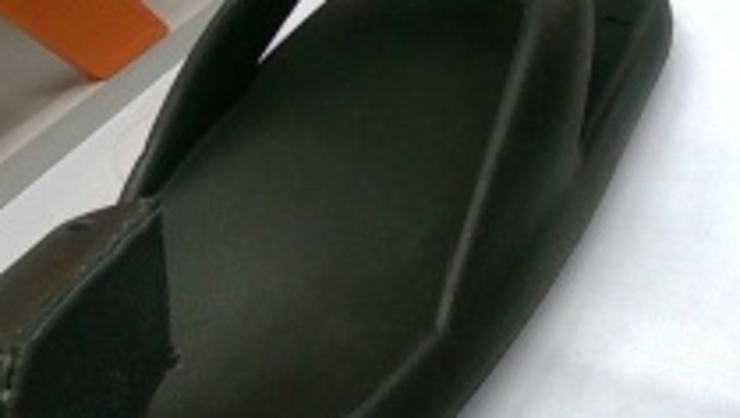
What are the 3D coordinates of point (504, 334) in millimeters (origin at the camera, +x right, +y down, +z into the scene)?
(26, 25, 151)

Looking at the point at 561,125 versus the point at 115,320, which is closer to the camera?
the point at 115,320

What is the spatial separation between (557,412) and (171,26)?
0.200 m

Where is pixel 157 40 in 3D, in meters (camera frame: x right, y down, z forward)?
(-0.075, -0.059, 0.274)

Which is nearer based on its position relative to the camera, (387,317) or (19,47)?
(387,317)

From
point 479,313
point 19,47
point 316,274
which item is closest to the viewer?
point 479,313

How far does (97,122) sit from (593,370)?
0.570 feet

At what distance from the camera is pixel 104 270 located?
0.082 metres

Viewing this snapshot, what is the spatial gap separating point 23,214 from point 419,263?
0.121 metres

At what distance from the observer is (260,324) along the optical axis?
0.159m

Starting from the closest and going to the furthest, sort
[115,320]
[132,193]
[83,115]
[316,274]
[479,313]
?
[115,320]
[479,313]
[316,274]
[132,193]
[83,115]

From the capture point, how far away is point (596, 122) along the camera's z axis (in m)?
0.192

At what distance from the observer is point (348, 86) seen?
0.228m

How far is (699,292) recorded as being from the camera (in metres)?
0.177

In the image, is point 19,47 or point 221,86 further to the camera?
point 19,47

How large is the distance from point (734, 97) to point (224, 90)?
0.520ft

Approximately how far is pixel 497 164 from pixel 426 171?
39mm

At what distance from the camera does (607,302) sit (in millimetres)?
177

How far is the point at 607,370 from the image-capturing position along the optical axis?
0.162 metres

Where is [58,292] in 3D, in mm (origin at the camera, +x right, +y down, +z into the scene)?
(-30, 8, 75)

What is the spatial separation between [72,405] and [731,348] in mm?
139

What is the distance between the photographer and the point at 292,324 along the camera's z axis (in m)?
0.158

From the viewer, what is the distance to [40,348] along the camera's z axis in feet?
0.229
